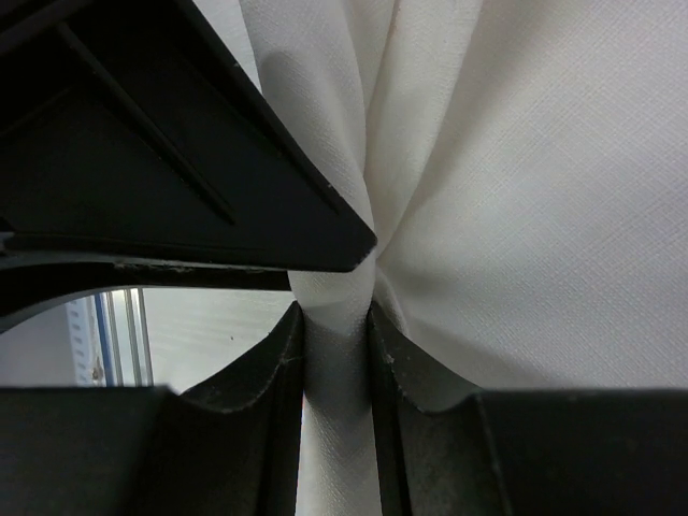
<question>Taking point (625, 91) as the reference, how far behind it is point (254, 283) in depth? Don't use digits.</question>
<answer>Fifty-six millimetres</answer>
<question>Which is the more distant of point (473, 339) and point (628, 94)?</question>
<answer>Point (473, 339)</answer>
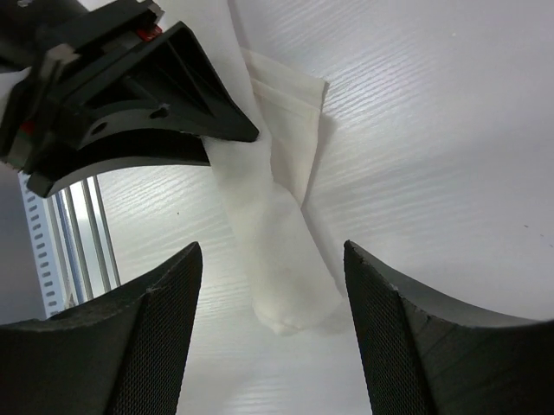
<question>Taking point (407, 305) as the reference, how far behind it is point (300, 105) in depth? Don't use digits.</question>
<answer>One hundred forty-six millimetres</answer>
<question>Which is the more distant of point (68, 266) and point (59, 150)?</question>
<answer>Point (68, 266)</answer>
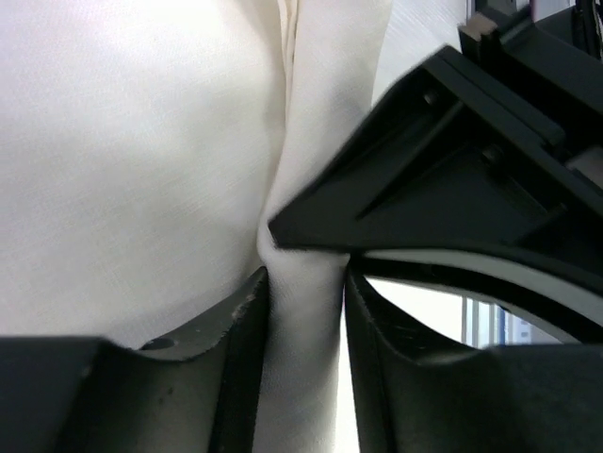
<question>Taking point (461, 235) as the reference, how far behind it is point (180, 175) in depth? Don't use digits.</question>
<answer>Thirty-three millimetres</answer>
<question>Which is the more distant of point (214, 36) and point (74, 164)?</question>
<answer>Point (214, 36)</answer>
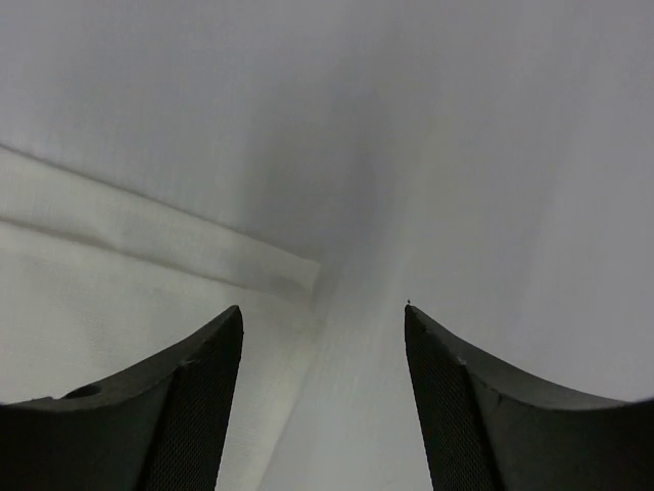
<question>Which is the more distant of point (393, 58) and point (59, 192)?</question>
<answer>Point (393, 58)</answer>
